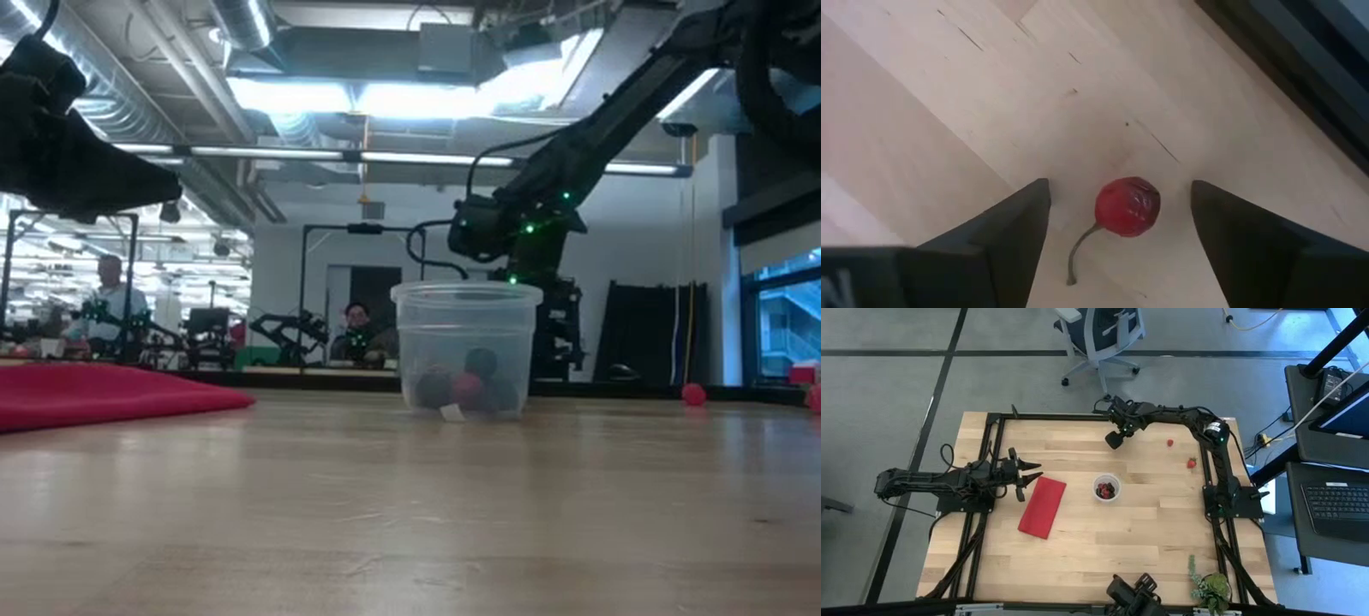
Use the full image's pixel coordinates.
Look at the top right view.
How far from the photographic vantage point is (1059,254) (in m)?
0.111

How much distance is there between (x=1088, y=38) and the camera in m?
0.103

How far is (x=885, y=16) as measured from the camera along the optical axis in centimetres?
10.1

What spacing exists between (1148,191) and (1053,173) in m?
0.037

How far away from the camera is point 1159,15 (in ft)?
0.336

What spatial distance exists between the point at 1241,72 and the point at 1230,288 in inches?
2.99

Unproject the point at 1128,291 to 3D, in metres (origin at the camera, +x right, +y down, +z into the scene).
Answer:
(0.013, 0.056, 0.113)

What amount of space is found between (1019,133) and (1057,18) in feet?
0.148

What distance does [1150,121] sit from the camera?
0.106m

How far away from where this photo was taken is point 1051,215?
0.359 feet

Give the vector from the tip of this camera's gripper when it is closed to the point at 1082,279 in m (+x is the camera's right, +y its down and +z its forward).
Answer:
(-0.016, 0.032, 0.003)

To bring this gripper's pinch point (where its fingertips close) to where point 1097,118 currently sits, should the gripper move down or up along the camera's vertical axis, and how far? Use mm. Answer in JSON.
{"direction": "up", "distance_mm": 33}

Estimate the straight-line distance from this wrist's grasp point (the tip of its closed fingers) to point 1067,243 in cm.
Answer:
2.7

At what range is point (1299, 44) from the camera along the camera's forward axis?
9.1 cm

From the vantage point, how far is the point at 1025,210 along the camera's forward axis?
85 millimetres

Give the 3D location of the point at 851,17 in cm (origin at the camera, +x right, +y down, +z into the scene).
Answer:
(-9.0, -5.1, 10.1)

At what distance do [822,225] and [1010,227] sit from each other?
9.2 centimetres

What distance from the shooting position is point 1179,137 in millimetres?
107

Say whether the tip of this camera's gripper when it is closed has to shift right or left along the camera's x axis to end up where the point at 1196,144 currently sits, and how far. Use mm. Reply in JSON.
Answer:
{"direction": "right", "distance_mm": 28}

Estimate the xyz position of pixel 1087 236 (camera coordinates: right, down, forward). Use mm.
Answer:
(-4, 32, 110)

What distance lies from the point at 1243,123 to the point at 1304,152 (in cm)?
2.8

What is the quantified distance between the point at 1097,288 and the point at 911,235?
78 mm
